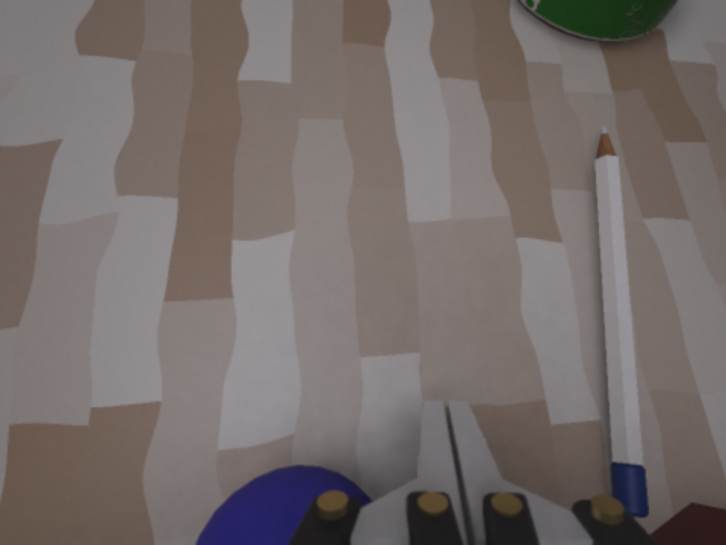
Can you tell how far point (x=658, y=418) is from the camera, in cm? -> 13.0 centimetres
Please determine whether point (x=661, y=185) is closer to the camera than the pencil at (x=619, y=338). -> no
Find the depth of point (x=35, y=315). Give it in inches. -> 5.2 inches
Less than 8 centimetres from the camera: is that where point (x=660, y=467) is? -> no
